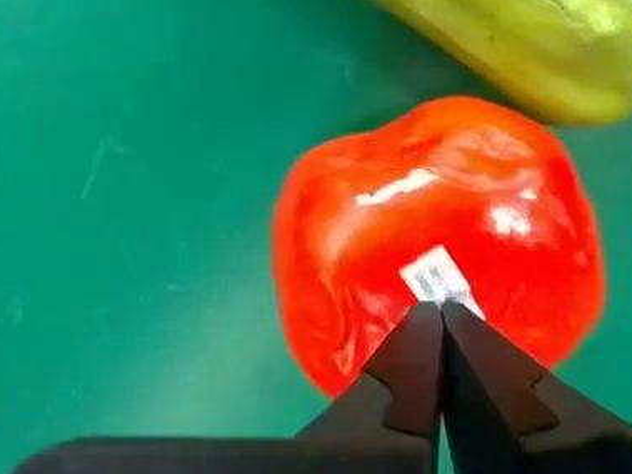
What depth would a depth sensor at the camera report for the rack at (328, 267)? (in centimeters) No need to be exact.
I don't see a rack.
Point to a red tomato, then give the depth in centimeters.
(432, 207), 12 centimeters
